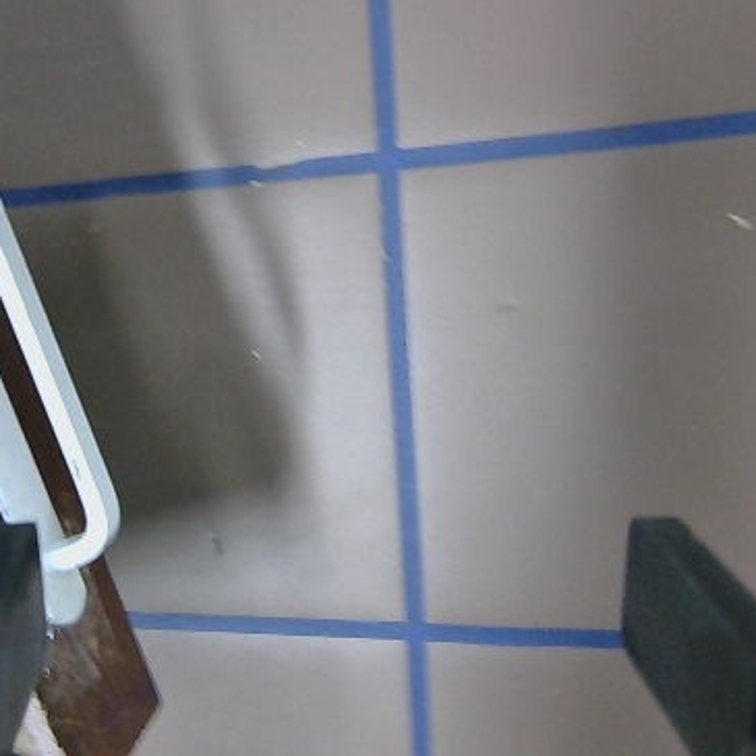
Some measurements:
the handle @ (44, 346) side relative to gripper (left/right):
Left
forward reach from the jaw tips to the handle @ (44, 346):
18 cm
